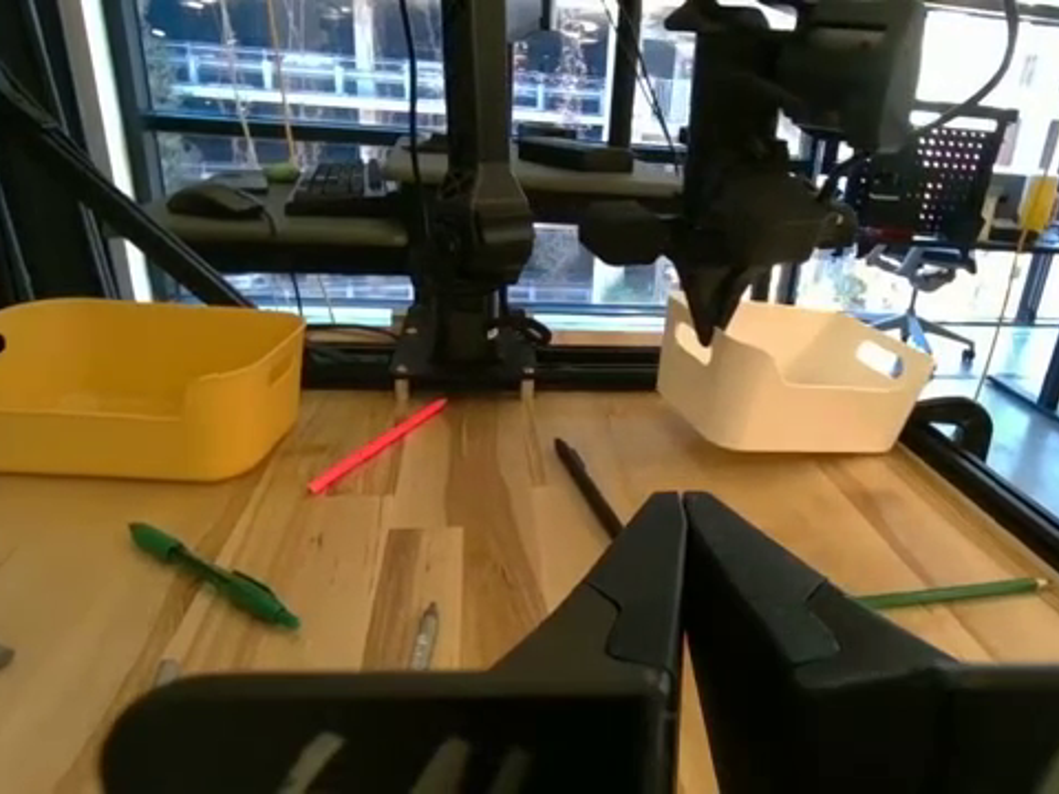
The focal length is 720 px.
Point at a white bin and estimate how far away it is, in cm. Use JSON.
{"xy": [806, 349], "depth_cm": 67.7}
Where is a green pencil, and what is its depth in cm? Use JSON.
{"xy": [956, 594], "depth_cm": 40.6}
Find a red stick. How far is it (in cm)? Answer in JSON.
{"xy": [433, 409], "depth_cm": 57.6}
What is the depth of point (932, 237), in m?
2.319
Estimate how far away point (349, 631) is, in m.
0.342
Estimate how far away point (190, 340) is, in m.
0.531
